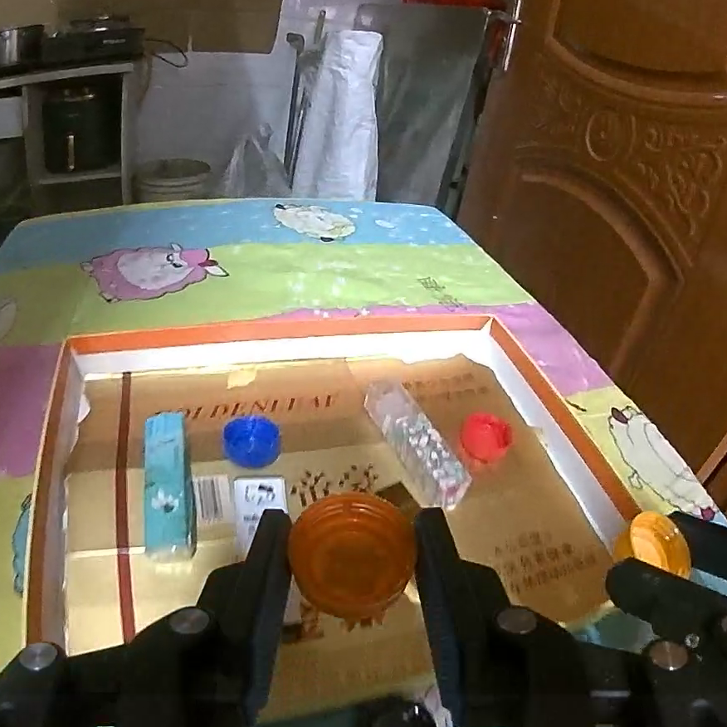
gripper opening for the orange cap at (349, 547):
3.0 centimeters.
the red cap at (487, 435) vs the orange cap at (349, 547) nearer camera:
The orange cap.
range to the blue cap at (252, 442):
25.7 centimeters.
